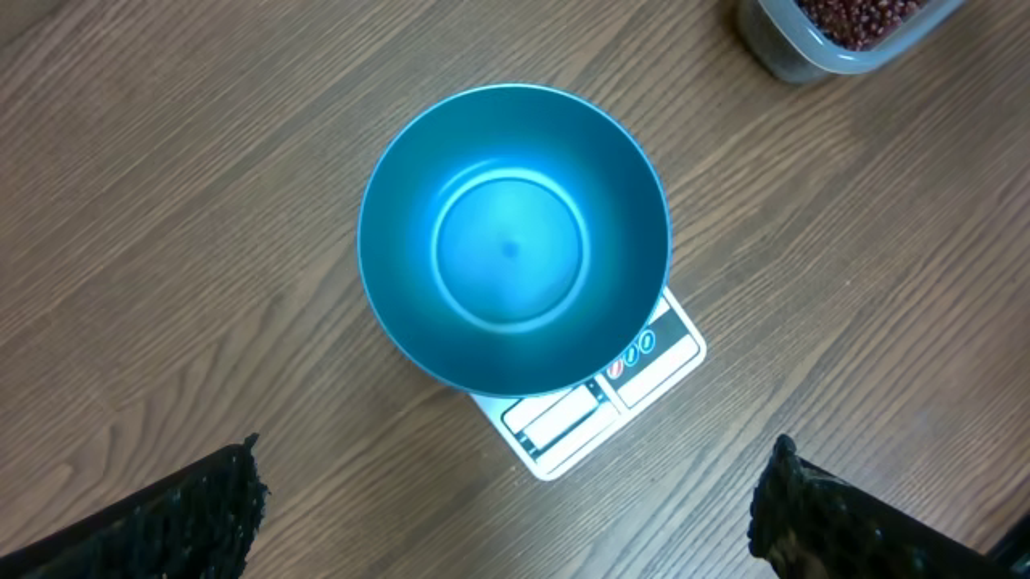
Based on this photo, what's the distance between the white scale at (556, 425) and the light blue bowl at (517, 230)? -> About 13.6 centimeters, straight-line.
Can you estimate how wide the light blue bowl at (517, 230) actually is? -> Best guess: 16.7 centimeters.
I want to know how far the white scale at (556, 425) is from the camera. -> Approximately 36.2 centimeters.
